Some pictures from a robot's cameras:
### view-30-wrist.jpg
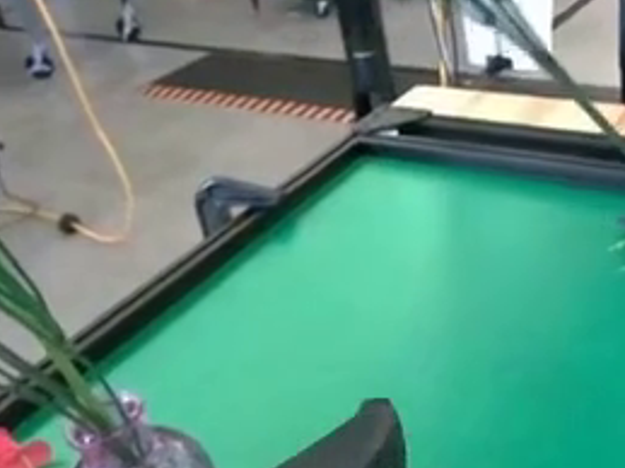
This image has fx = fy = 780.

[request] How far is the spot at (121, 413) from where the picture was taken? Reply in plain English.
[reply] The picture puts the spot at (121, 413) at a depth of 322 mm.
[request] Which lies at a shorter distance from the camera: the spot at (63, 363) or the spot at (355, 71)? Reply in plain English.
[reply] The nearer to the camera, of the spot at (63, 363) and the spot at (355, 71), is the spot at (63, 363).
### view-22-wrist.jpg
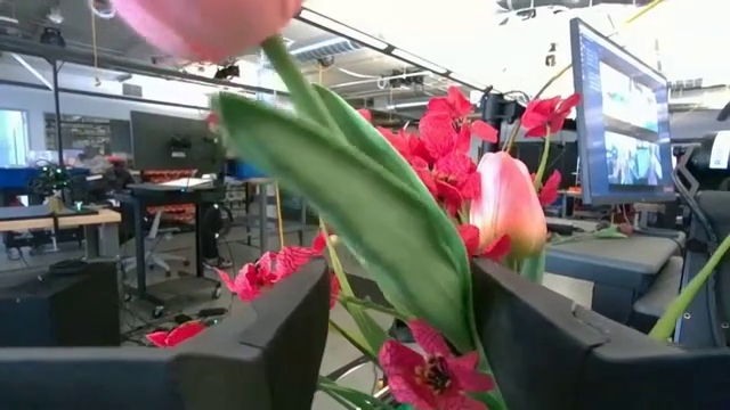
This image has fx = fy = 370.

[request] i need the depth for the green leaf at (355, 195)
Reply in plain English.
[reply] The green leaf at (355, 195) appears at a camera distance of 91 mm.
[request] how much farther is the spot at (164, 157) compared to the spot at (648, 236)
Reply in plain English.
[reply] The depth of the spot at (164, 157) minus the depth of the spot at (648, 236) comes out to 1597 mm.
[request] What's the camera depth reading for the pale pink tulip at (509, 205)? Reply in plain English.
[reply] The pale pink tulip at (509, 205) appears at a camera distance of 144 mm.
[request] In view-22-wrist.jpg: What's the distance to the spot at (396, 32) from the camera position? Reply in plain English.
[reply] The camera sees the spot at (396, 32) at a depth of 3595 mm.
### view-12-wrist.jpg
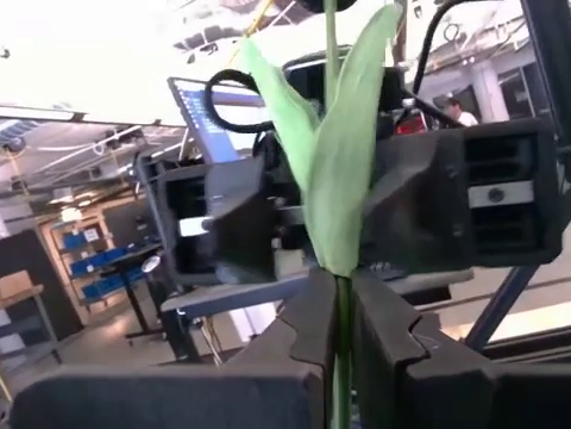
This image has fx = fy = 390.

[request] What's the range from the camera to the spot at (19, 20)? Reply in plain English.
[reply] Judging by eye, the spot at (19, 20) is 3232 mm from the camera.
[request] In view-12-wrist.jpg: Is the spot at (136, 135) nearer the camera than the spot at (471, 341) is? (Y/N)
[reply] N
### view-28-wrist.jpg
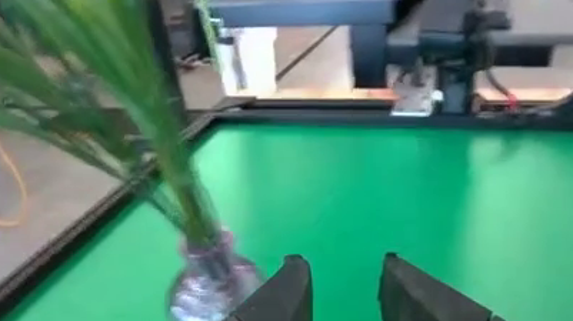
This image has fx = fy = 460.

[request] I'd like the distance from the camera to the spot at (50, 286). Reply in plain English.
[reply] The spot at (50, 286) lies at roughly 435 mm from the camera.
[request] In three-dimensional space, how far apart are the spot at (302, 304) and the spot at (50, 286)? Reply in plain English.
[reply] The segment joining the spot at (302, 304) and the spot at (50, 286) has a length of 430 mm.
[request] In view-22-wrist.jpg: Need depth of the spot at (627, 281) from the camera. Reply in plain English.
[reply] The picture puts the spot at (627, 281) at a depth of 775 mm.
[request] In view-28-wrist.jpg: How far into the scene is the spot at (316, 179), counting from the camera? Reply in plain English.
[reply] The depth of the spot at (316, 179) is 556 mm.
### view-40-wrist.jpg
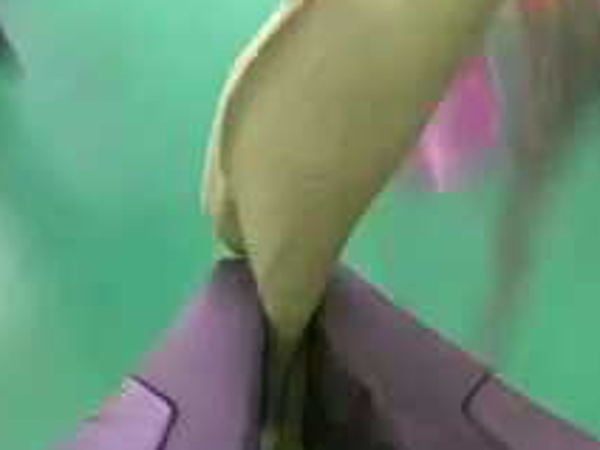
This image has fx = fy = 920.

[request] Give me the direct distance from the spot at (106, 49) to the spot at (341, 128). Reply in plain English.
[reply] Measured point to point, the spot at (106, 49) and the spot at (341, 128) are 464 mm apart.
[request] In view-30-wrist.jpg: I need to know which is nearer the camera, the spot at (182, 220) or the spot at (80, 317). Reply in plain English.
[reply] Comparing how far the spot at (182, 220) and the spot at (80, 317) are from the camera, the nearer is the spot at (80, 317).
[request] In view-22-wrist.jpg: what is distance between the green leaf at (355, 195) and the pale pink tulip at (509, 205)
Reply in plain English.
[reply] A string stretched from the green leaf at (355, 195) to the pale pink tulip at (509, 205) would measure 78 mm.
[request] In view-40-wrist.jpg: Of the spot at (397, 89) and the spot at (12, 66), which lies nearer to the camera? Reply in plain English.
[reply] Of the spot at (12, 66) and the spot at (397, 89), the one nearer the lens is the spot at (397, 89).
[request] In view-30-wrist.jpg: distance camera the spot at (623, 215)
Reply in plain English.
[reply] The estimated depth of the spot at (623, 215) from the camera is 595 mm.
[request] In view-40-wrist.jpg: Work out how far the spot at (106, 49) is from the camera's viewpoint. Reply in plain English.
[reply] The distance between the lens and the spot at (106, 49) is 529 mm.
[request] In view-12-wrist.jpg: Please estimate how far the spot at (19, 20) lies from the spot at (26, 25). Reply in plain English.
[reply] A straight line from the spot at (19, 20) to the spot at (26, 25) would be 60 mm long.
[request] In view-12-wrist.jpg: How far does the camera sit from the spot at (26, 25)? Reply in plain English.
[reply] The z-distance from the camera to the spot at (26, 25) is 3287 mm.
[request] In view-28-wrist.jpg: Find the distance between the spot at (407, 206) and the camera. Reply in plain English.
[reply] In camera coordinates, the spot at (407, 206) has a depth of 481 mm.
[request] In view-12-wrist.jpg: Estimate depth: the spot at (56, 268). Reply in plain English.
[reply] The distance from the camera to the spot at (56, 268) is 4655 mm.
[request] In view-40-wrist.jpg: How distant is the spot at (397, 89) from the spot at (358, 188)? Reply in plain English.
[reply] Between the spot at (358, 188) and the spot at (397, 89), the distance is 11 mm.
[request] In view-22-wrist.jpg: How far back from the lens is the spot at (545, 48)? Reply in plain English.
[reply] The camera's distance to the spot at (545, 48) comes out to 4040 mm.
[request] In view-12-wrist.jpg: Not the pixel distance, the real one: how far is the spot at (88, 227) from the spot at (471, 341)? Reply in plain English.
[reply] In the real scene, the spot at (88, 227) and the spot at (471, 341) are separated by 5188 mm, point to point.
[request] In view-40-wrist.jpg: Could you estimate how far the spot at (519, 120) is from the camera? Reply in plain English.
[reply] From where the picture was taken, the spot at (519, 120) is about 433 mm away.
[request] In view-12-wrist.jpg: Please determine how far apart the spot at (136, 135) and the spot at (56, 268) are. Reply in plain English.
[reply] distance from the spot at (136, 135) to the spot at (56, 268) is roughly 1859 mm
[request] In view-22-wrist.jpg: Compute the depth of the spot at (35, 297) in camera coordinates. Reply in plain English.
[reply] The z-distance from the camera to the spot at (35, 297) is 1601 mm.
